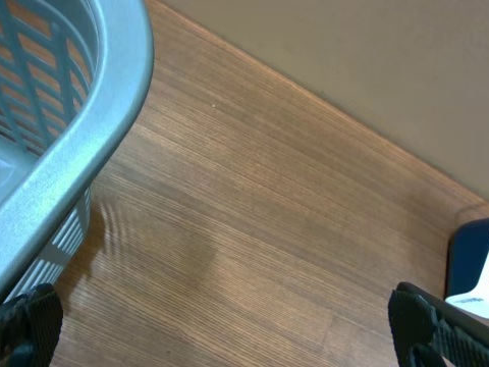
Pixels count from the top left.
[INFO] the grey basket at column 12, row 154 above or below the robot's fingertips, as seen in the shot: Above.
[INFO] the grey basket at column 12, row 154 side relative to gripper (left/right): Left.
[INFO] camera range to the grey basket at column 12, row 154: 35.1 centimeters.
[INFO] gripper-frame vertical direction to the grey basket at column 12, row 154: Down.
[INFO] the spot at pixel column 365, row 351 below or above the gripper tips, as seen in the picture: Below.
